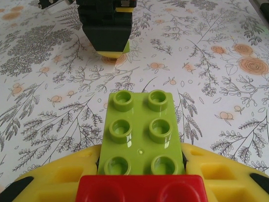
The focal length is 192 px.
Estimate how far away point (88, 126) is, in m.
0.209
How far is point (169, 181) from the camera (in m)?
0.056
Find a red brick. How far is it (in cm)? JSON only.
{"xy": [140, 188], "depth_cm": 5.5}
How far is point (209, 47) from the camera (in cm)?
30.5
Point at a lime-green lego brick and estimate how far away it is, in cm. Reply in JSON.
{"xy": [140, 114], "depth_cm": 8.6}
